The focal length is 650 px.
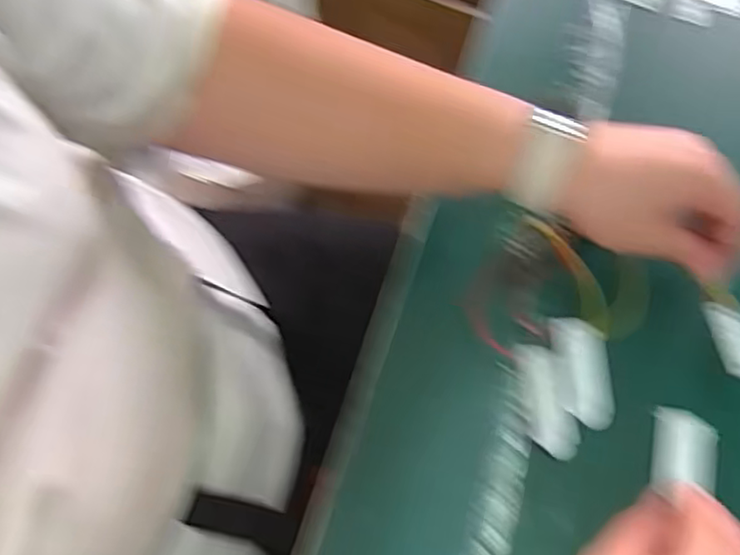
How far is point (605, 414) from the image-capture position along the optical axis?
0.36 meters

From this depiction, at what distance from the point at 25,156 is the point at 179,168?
48.9 cm

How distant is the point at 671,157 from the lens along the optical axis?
1.079 ft

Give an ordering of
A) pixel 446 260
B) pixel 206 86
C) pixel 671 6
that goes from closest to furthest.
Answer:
1. pixel 206 86
2. pixel 446 260
3. pixel 671 6

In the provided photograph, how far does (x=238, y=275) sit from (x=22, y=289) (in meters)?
0.24

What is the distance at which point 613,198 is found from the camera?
341 millimetres

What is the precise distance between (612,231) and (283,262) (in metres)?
0.29

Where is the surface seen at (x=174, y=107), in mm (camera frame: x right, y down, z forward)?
(-102, -91, 377)

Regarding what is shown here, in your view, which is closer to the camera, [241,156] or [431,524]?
[431,524]

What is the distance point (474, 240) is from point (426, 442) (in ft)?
0.44

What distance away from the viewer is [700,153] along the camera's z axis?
12.83 inches

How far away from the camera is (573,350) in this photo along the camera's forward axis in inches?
14.97

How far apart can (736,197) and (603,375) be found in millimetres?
127

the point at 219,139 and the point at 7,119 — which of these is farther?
the point at 219,139

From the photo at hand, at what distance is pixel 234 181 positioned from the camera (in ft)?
2.50

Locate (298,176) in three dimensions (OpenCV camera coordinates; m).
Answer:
(-0.040, -0.060, 0.404)

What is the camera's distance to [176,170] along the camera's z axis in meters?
0.74

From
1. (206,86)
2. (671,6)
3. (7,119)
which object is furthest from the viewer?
(671,6)

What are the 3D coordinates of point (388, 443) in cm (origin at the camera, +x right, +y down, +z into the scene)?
(1.2, 9.6, 37.9)

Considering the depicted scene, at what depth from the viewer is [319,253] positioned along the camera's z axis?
22.54 inches

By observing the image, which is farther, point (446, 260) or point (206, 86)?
point (446, 260)

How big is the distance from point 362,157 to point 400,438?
0.16 meters

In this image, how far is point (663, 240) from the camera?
1.140ft
